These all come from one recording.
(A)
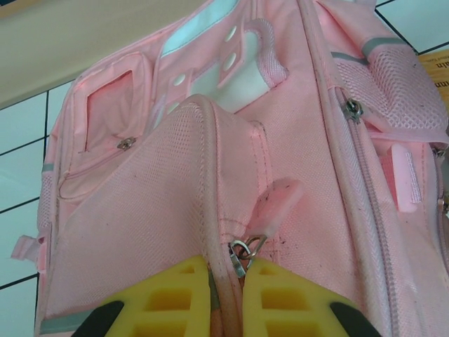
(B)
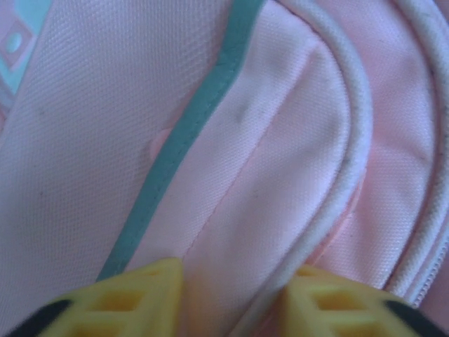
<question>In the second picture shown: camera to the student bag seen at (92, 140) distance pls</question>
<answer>10.9 centimetres</answer>
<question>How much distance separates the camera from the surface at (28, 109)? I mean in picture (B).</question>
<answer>11.7 centimetres</answer>
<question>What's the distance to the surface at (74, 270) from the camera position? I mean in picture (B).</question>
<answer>10.9 centimetres</answer>
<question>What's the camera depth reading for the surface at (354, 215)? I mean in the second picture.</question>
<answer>8.7 centimetres</answer>
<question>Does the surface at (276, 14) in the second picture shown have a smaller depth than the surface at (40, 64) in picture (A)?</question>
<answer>Yes</answer>
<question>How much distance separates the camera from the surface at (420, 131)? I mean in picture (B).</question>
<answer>8.3 centimetres</answer>
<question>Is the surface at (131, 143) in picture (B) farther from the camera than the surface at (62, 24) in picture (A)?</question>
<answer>No</answer>
